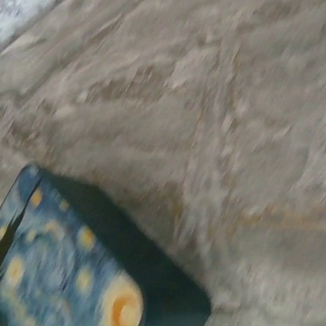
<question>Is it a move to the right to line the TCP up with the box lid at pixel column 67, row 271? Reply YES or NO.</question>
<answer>NO</answer>
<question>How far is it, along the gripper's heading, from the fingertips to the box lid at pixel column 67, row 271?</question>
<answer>0.095 m</answer>
